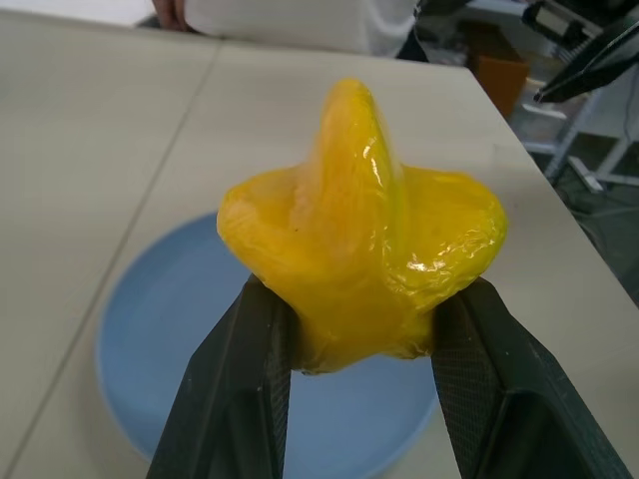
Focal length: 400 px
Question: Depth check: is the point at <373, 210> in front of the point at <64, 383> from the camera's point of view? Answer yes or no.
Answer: Yes.

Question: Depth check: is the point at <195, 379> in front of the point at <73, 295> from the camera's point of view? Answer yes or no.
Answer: Yes.

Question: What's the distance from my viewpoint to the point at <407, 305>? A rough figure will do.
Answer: 66mm.

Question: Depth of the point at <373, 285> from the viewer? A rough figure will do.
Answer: 64mm.

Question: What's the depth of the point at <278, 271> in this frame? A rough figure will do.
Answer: 69mm.

